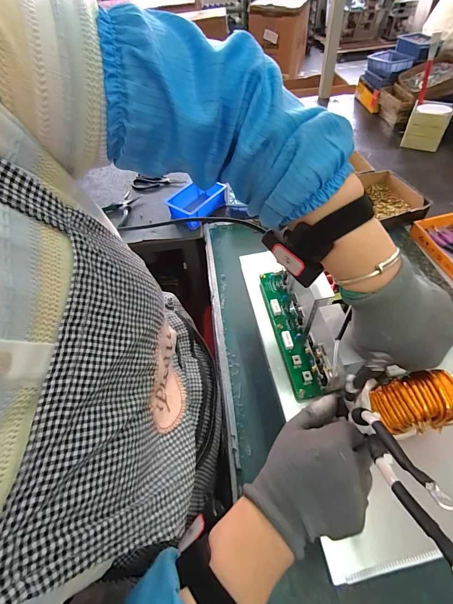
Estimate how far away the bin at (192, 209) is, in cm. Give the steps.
Opposite edges: (173, 220), (219, 183)
Real size: about 15.5 cm
Size in the image = sqrt((219 - 173)^2 + (220 - 183)^2) = 59 px
Focal length: about 310 px
Distance from the camera = focal length * real size / size in the image = 310 * 15.5 / 59 = 81.4 cm
